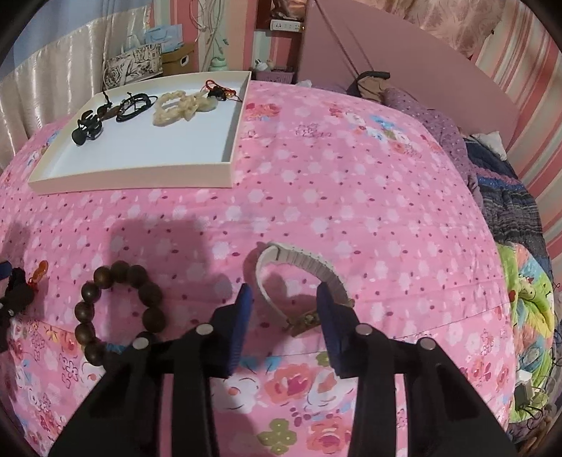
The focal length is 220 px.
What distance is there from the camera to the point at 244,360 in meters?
0.13

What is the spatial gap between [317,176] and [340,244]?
0.256ft

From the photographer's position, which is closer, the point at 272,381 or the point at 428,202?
the point at 272,381

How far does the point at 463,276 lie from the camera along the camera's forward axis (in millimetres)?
180

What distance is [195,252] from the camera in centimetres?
17.0

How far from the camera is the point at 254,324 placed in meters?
0.15

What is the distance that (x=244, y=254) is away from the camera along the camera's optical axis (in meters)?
0.17

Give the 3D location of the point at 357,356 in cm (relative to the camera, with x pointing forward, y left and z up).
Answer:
(6.6, -2.7, -4.6)

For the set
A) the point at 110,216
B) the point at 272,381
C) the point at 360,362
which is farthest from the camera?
the point at 110,216

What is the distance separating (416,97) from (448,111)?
298 millimetres

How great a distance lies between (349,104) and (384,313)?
33.0 centimetres

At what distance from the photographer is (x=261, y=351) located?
0.448ft

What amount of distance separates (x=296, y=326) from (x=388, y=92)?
40.69 inches

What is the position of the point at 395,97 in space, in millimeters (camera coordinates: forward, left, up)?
(718, -480, 556)

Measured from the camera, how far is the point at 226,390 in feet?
0.39

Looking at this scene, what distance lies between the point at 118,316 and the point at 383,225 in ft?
0.83

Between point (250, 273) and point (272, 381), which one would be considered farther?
point (250, 273)

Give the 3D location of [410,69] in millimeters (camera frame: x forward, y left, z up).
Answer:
(786, -683, 845)

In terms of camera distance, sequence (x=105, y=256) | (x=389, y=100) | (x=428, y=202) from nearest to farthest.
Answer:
1. (x=105, y=256)
2. (x=428, y=202)
3. (x=389, y=100)

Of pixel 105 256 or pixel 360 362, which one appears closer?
pixel 360 362

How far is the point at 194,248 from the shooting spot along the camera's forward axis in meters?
0.17

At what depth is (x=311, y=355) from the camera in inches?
5.43

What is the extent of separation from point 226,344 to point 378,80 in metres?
1.19
